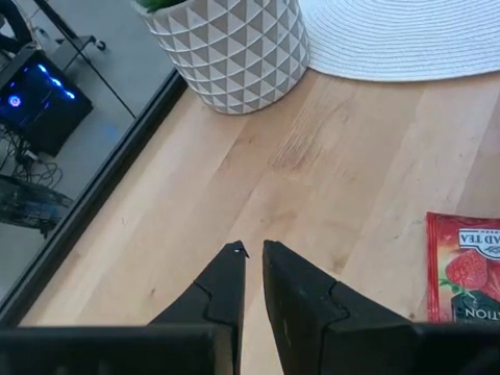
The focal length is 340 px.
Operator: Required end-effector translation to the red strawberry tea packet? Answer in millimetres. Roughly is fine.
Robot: 140 mm right; 40 mm down; 68 mm forward
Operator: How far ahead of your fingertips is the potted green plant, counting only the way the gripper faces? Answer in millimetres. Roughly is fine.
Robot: 200 mm
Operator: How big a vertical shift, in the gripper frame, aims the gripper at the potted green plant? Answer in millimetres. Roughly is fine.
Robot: 76 mm up
